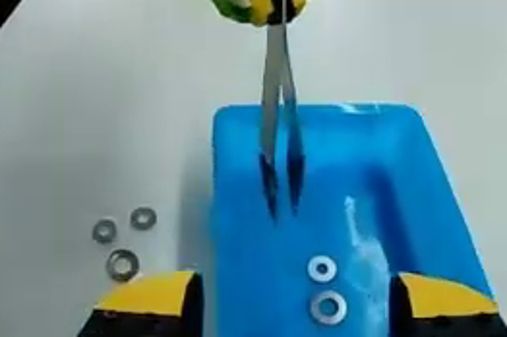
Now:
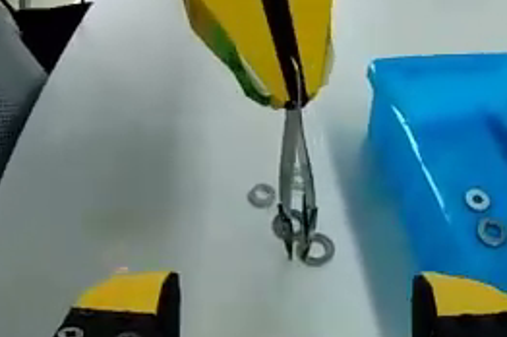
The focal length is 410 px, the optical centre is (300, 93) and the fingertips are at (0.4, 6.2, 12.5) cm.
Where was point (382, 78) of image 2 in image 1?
[223, 132]
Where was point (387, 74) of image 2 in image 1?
[233, 124]
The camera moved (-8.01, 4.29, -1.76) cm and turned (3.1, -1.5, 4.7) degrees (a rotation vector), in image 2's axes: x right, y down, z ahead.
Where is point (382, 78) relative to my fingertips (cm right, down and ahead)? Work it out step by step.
Match in image 1: (223, 132)
Lens distortion: small
With the camera's turn undone = (223, 132) rotated by (-3.1, 1.5, -4.7) degrees = (238, 160)
Disparity in x = 238 - 382 = -144 px
Pixels from centre = 238 - 300 = -62 px
Depth = (focal length × move right - pixels from centre × move ahead) / disparity = (410 × (-8.01) - (-62) × (-1.76)) / (-144) = (-3284.1 - 109.12) / (-144) = -3393.22 / (-144) = 23.6 cm
Right of the camera = (x - centre x) × depth / focal length = (382 - 300) × 23.6 / 410 = 4.7 cm
Down from the camera = (y - centre y) × depth / focal length = (78 - 93) × 23.6 / 410 = -0.9 cm
From the fingertips = (right, down, depth) - fingertips = (4.7, -0.9, 23.6) - (0.4, 6.2, 12.5) = (4.3, -7.1, 11.1) cm
Between the fingers? no
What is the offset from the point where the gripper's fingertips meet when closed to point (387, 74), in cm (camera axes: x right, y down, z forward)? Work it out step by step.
Match in image 1: (233, 124)
Lens distortion: small
With the camera's turn undone = (233, 124) rotated by (-3.1, 1.5, -4.7) degrees = (247, 151)
Disparity in x = 247 - 387 = -140 px
Pixels from centre = 247 - 300 = -53 px
Depth = (focal length × move right - pixels from centre × move ahead) / disparity = (410 × (-8.01) - (-53) × (-1.76)) / (-140) = (-3284.1 - 93.28) / (-140) = -3377.38 / (-140) = 24.1 cm
Right of the camera = (x - centre x) × depth / focal length = (387 - 300) × 24.1 / 410 = 5.1 cm
Down from the camera = (y - centre y) × depth / focal length = (74 - 93) × 24.1 / 410 = -1.1 cm
From the fingertips = (right, down, depth) - fingertips = (5.1, -1.1, 24.1) - (0.4, 6.2, 12.5) = (4.7, -7.3, 11.6) cm
Between the fingers? no
